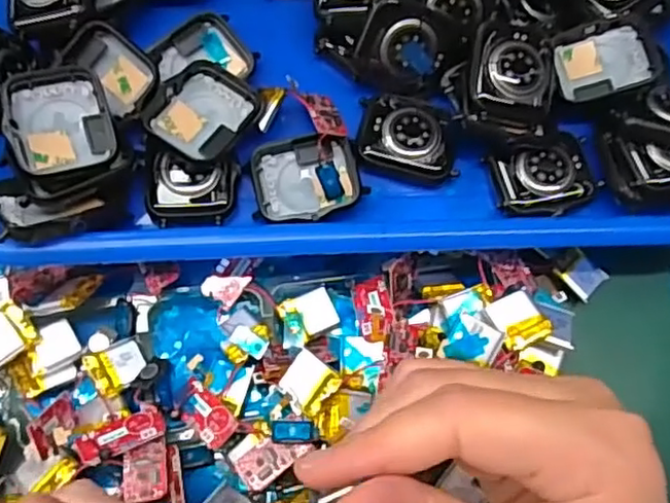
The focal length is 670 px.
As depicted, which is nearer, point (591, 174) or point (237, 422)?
point (237, 422)

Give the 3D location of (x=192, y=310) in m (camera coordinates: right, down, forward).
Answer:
(-0.057, 0.023, 0.267)

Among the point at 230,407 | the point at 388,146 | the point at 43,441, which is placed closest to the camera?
the point at 43,441

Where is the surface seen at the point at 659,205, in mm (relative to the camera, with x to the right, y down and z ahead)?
(136, -19, 279)

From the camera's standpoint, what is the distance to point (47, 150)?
251 millimetres

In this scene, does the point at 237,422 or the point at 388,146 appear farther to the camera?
the point at 388,146

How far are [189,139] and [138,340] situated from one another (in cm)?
8.3

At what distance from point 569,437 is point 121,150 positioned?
0.19m

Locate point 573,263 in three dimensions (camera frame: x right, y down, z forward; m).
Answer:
(0.103, 0.005, 0.289)

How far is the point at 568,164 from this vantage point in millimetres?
281

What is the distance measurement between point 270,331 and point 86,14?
148mm

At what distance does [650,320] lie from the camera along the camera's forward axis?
29.9cm

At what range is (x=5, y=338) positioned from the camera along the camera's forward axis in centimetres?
24.7

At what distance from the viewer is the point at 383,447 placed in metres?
0.16

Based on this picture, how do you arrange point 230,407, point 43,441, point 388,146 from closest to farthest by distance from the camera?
point 43,441, point 230,407, point 388,146

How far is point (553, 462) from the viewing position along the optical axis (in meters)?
0.16

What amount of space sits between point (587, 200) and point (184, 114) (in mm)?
171

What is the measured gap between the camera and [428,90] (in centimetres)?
29.2

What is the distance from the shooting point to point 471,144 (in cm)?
28.6

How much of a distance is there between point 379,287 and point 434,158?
60mm

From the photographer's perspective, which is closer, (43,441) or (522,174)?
(43,441)

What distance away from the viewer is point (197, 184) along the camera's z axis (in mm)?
264
